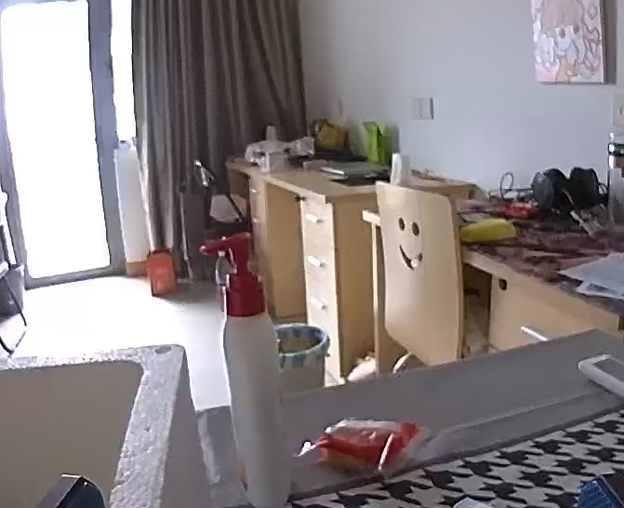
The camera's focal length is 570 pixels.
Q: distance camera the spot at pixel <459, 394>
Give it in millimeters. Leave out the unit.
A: 548
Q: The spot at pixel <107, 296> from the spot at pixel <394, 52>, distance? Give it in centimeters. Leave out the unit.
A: 222.1
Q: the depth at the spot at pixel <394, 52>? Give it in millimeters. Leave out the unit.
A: 2527
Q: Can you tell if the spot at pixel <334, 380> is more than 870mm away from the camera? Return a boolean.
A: True
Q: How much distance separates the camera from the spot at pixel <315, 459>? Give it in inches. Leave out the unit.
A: 17.8
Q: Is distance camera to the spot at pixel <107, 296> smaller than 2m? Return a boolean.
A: False
